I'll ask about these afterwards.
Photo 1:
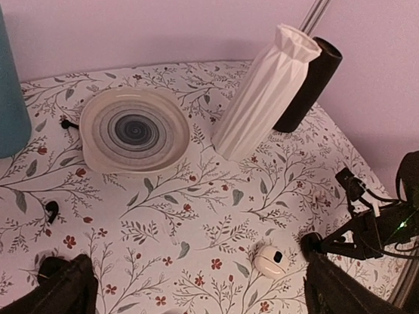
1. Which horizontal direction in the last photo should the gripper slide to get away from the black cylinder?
left
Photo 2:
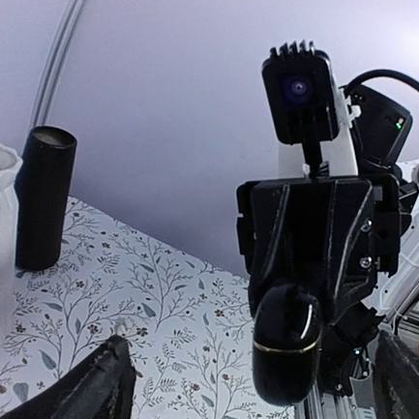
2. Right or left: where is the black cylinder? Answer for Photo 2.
left
